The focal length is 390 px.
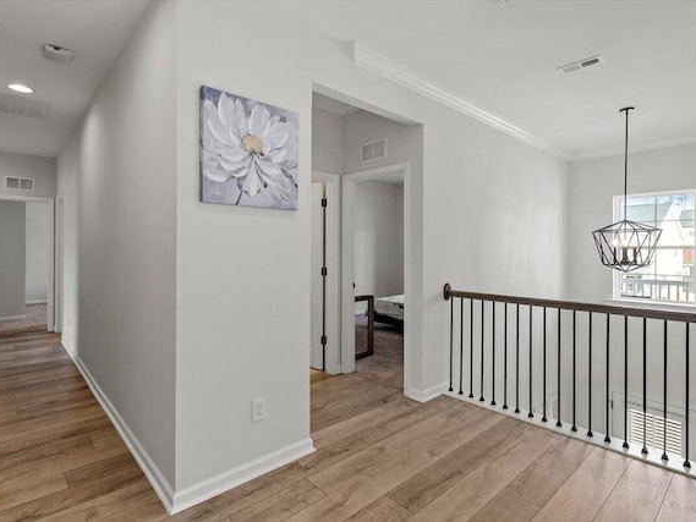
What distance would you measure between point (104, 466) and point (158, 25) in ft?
8.26

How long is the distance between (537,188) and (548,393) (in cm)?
283

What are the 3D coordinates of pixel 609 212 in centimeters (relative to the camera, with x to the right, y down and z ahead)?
(368, -69, 560)

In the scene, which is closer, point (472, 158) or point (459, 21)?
point (459, 21)

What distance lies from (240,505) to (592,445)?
7.43 feet

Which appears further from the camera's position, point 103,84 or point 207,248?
point 103,84

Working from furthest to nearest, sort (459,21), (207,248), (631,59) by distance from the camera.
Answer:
(631,59)
(459,21)
(207,248)

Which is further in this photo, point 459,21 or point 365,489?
point 459,21

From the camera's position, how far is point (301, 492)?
2.06 metres

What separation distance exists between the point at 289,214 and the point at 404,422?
5.85 feet

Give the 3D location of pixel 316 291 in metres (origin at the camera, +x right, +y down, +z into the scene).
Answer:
(-0.35, 0.33, 4.20)

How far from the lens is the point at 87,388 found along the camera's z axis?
3.53 m

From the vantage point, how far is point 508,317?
14.9 feet

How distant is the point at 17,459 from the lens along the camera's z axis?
7.60 feet

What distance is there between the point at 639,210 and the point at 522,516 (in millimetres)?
5175

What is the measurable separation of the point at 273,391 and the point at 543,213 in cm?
446

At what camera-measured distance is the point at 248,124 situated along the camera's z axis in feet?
7.01

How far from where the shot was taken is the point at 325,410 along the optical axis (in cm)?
313

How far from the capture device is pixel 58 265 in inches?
230

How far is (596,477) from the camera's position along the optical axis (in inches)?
89.7

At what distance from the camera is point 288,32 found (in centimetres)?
238

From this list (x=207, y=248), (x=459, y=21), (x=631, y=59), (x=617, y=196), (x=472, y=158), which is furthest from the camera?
(x=617, y=196)

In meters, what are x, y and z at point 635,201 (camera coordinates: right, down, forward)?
(3.98, -0.83, 5.53)
